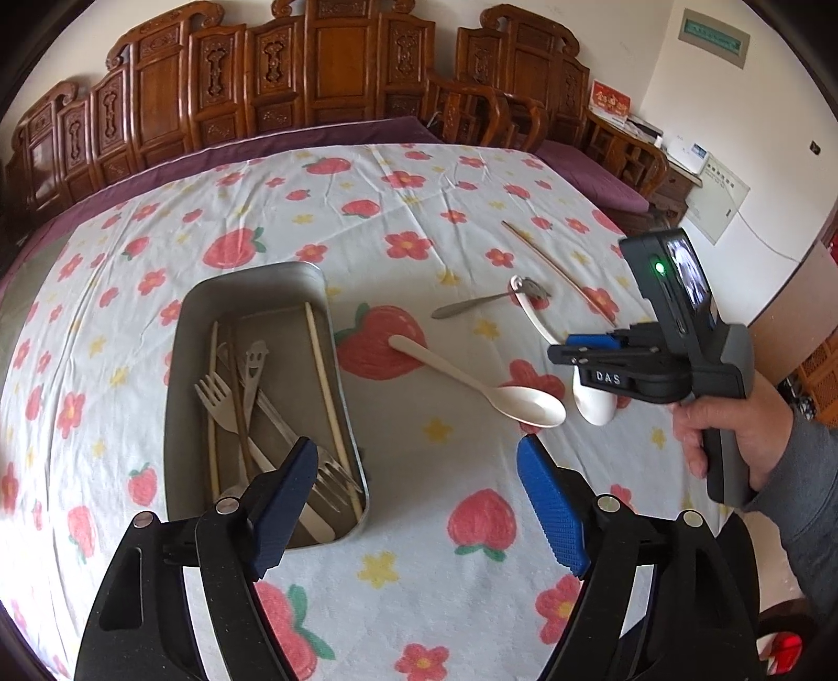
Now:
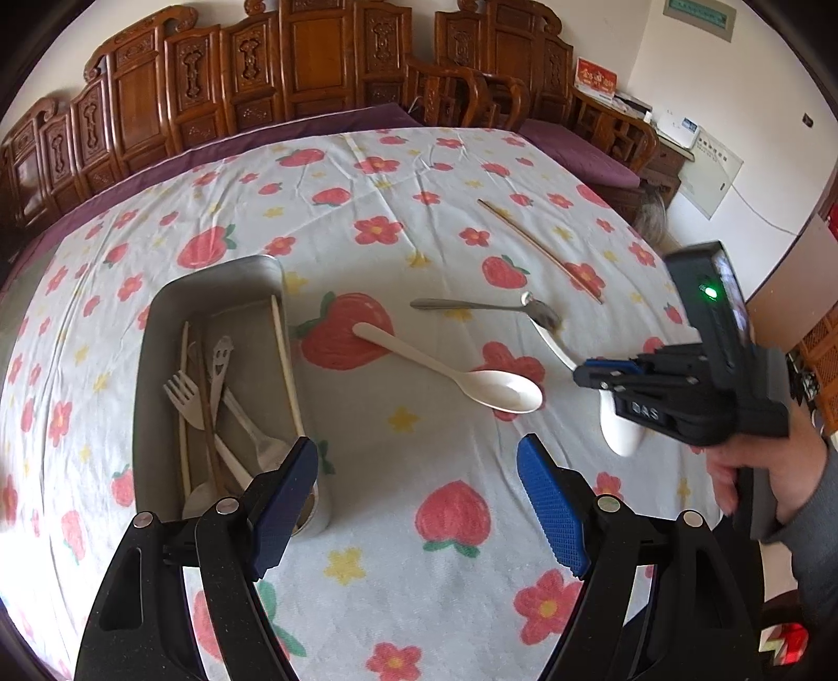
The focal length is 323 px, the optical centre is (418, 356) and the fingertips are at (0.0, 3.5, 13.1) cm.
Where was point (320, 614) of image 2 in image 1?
[351, 617]
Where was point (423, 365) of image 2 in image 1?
[455, 378]
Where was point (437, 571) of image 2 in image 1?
[467, 574]
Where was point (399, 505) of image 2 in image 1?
[432, 511]
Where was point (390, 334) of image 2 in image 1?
[424, 348]
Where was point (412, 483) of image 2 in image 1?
[445, 490]
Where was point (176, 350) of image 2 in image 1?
[206, 350]
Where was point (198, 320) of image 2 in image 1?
[228, 322]
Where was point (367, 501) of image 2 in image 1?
[402, 507]
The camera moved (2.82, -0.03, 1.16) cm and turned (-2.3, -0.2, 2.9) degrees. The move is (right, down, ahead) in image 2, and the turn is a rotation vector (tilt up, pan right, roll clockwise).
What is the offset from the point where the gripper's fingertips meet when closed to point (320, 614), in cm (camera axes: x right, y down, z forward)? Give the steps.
In image 1: (351, 617)
Lens distortion: too large to triangulate
Estimated depth ≈ 14.8 cm
Right of the camera ≈ -6.2 cm
Down from the camera ≈ 16.2 cm
Offset = (right, down, depth) - fingertips = (-6.2, 16.2, 14.8) - (0.0, 3.5, 13.1) = (-6.2, 12.7, 1.7) cm
Between the fingers? no
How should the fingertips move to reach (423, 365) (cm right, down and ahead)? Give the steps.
In image 1: (455, 378)
Lens distortion: small
Without the rotation = (455, 378) rotated by (2.3, 0.2, -2.9) degrees = (457, 363)
Parallax in x = 457 - 423 = 34 px
Pixels from centre = 457 - 418 = 39 px
Depth = (focal length × move right - pixels from centre × move ahead) / parallax = (323 × 2.82 - 39 × 1.16) / 34 = (910.86 - 45.24) / 34 = 865.62 / 34 = 25.5 cm
Right of the camera = (x - centre x) × depth / focal length = (423 - 418) × 25.5 / 323 = 0.4 cm
Down from the camera = (y - centre y) × depth / focal length = (365 - 356) × 25.5 / 323 = 0.7 cm
Offset = (right, down, depth) - fingertips = (0.4, 0.7, 25.5) - (0.0, 3.5, 13.1) = (0.4, -2.8, 12.4) cm
Between the fingers? no
